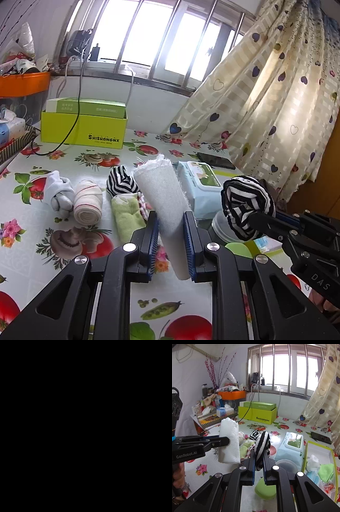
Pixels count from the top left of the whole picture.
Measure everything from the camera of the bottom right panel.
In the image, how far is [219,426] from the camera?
1.623ft

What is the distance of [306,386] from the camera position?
447mm

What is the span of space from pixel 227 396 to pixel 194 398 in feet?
2.05

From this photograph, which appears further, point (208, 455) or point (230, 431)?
point (208, 455)

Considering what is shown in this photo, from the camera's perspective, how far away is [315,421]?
47.0 centimetres

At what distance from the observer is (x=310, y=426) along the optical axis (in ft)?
1.73

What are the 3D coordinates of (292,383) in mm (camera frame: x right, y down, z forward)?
(313, -386, 557)

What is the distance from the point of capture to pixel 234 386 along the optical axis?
2.304 ft

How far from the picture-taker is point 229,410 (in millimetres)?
651

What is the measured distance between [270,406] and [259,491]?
451 mm

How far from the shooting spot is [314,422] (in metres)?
0.48

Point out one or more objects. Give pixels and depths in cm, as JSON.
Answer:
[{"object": "black-and-white striped fabric roll", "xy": [262, 443], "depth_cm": 11.0}]

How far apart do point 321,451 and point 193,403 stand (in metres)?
1.40

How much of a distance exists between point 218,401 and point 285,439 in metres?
0.74

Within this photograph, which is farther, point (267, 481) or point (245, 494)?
point (245, 494)

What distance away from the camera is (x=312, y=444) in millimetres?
306

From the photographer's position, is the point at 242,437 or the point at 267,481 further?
the point at 242,437

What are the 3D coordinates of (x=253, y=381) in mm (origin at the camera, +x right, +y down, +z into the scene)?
(-31, -464, 689)
